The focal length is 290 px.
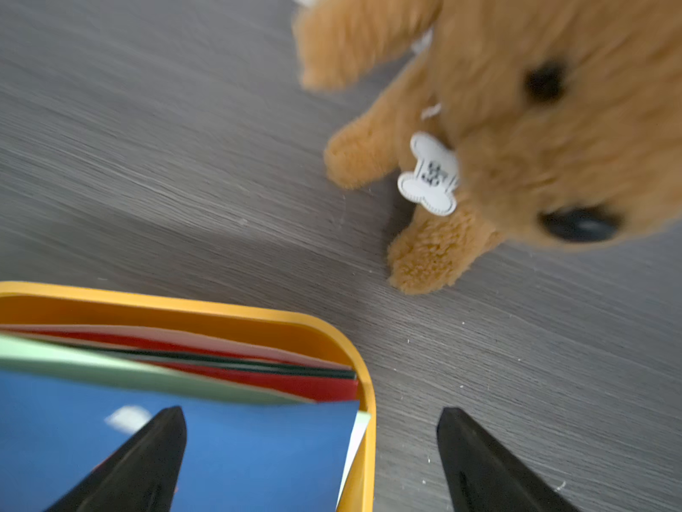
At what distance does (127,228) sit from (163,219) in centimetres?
2.7

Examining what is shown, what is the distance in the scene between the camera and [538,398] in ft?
0.776

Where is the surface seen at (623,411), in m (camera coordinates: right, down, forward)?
(0.225, 0.116, 0.245)

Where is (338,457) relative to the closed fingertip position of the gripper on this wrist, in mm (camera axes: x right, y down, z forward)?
(5, 38, 42)

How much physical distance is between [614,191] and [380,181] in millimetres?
175

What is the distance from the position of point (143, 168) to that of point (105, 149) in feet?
0.115

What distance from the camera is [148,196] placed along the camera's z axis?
8.63 inches

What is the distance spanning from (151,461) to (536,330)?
27.3cm

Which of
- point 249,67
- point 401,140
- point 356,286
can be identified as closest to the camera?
point 401,140

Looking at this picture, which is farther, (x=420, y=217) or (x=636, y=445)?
(x=636, y=445)

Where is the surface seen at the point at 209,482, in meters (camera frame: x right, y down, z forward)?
(-0.062, 0.099, 0.130)

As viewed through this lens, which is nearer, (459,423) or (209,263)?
(459,423)

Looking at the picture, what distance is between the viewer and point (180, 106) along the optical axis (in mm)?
237

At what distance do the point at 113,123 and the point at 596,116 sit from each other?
0.303 metres

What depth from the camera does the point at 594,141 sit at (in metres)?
0.085

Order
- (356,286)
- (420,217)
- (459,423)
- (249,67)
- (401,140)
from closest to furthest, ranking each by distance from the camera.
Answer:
(459,423)
(401,140)
(420,217)
(356,286)
(249,67)

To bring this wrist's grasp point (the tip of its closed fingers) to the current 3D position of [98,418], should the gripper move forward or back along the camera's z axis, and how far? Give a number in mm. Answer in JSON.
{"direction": "forward", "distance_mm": 35}

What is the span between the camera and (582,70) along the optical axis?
0.268 ft

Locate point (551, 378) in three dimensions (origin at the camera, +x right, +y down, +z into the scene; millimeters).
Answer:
(167, 91, 241)

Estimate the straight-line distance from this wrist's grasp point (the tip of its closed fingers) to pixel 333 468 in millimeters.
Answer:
60

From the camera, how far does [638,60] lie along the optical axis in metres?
0.074

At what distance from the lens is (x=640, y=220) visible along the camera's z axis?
0.295ft

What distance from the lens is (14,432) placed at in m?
0.127

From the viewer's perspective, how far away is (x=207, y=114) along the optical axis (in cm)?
24.0

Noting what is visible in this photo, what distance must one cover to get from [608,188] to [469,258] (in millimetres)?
111

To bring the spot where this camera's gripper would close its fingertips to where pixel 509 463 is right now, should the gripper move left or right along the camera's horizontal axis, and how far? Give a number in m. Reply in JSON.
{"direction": "right", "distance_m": 0.045}

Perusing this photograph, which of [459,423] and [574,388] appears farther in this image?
[574,388]
